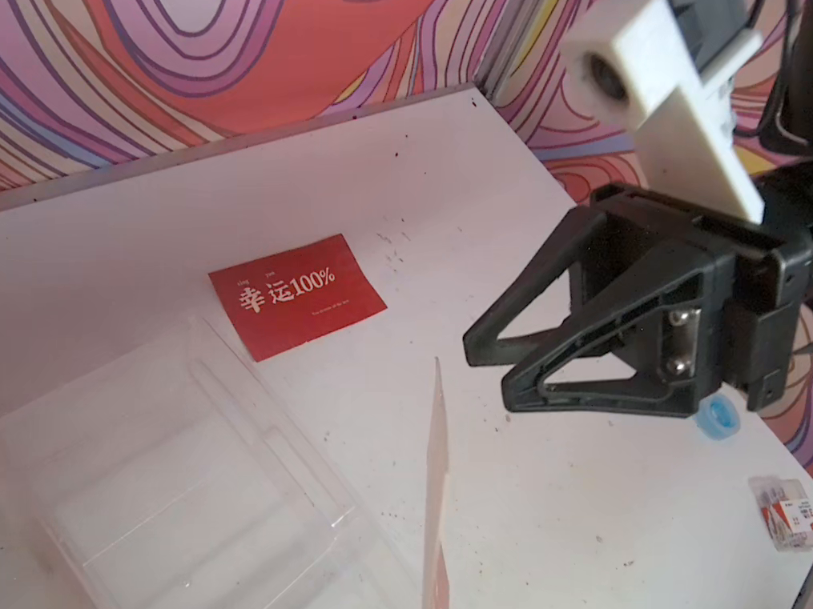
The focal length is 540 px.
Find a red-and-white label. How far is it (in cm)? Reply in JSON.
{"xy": [301, 293], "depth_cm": 51.9}
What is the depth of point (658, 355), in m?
0.214
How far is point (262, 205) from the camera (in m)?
0.553
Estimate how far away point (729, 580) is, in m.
0.549
